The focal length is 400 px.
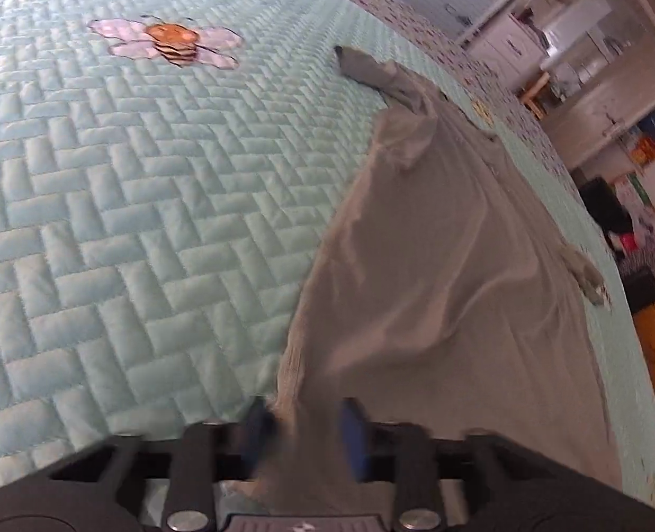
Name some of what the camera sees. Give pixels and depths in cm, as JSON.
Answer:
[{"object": "grey garment", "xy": [441, 249], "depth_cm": 31.1}, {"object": "mint quilted bed", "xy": [97, 217], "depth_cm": 17.2}]

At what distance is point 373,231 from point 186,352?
0.158 metres

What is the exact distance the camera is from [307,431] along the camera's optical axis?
152 millimetres

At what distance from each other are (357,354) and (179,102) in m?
0.214

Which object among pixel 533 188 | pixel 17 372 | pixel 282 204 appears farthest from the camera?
pixel 533 188

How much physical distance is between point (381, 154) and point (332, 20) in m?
0.401

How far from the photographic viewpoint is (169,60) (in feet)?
0.931

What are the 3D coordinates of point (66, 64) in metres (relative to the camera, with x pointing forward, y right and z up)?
(0.223, -0.193, 0.162)

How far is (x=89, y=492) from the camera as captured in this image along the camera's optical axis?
0.185 ft

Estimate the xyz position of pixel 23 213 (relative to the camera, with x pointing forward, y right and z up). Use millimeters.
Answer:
(149, -147, 30)

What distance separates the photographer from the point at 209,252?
0.643ft

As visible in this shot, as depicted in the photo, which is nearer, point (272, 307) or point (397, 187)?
point (272, 307)

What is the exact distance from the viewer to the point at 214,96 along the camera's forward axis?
0.918 feet

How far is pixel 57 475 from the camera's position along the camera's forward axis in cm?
6.3

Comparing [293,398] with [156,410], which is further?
[293,398]

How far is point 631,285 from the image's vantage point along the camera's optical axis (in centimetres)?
126.6

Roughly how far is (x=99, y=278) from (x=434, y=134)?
40.2 cm

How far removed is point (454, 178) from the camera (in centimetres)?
40.8
